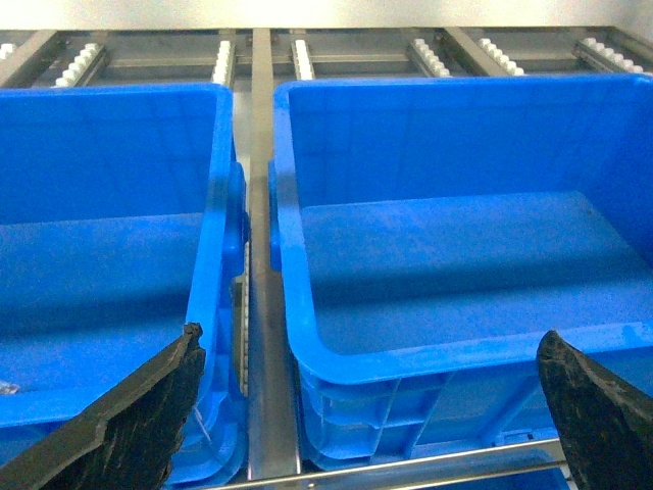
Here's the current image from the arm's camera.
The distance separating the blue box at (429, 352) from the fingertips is 4.2 in.
